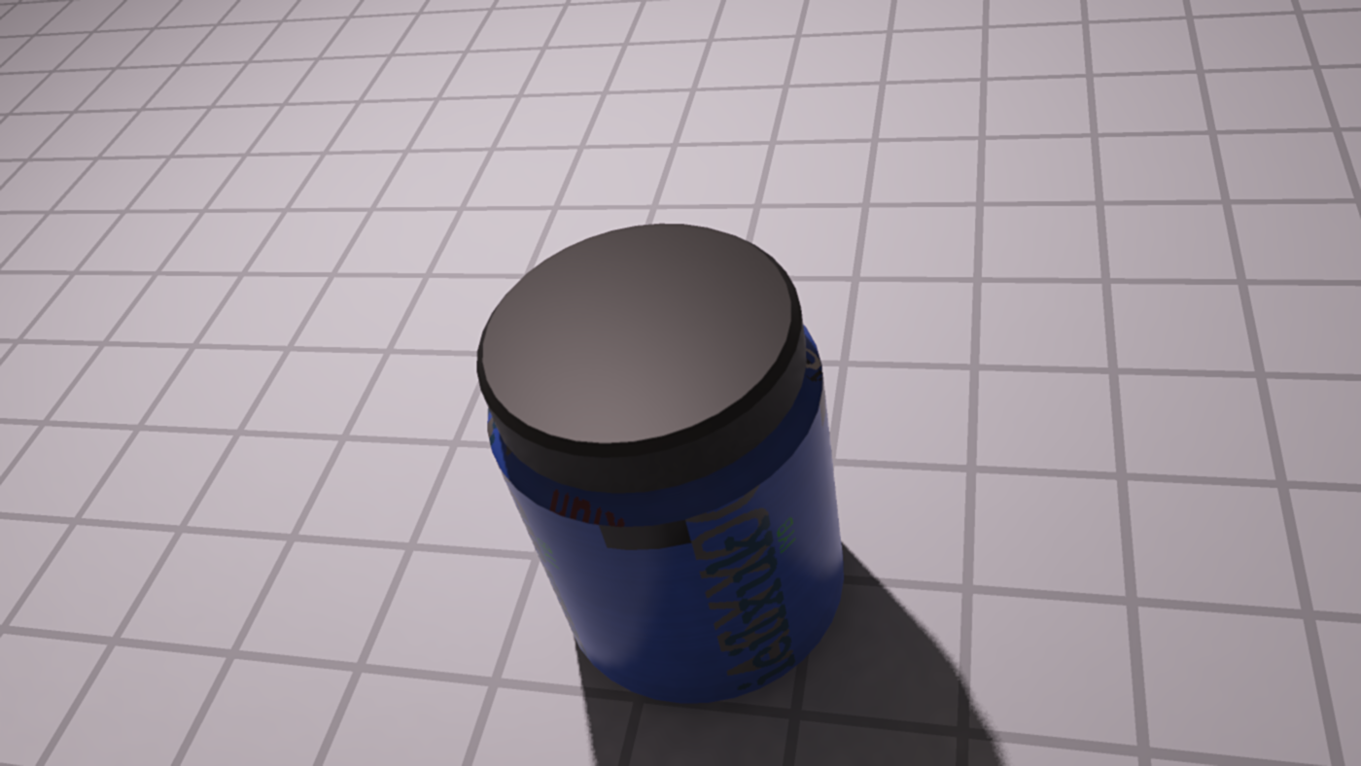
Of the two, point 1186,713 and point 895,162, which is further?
point 895,162

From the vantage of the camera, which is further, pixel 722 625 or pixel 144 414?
pixel 144 414

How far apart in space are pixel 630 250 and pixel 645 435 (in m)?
0.055

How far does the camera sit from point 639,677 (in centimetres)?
27.0

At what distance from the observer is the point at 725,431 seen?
212mm

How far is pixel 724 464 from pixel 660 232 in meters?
0.061

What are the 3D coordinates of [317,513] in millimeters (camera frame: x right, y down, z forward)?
(-112, 40, 345)

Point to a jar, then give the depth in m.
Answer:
(670, 456), 0.211 m

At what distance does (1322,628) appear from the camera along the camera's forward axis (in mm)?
266

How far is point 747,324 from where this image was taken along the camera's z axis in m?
0.227

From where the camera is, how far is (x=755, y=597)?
0.247m

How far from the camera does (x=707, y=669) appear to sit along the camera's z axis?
26.2 cm

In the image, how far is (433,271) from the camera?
0.419m

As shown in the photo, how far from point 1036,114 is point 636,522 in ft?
0.920

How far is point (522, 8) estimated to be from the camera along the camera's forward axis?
1.815 ft

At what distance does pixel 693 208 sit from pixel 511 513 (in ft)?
0.481

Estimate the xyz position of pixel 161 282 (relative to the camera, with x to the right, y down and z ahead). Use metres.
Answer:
(-0.206, -0.040, 0.443)
